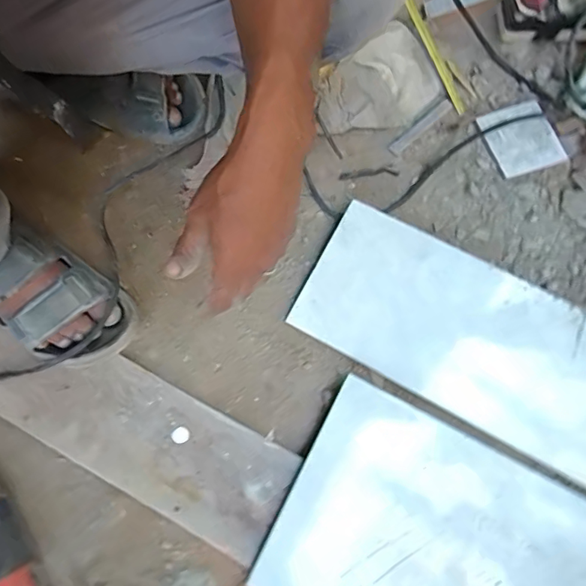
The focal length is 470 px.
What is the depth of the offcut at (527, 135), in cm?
58.8
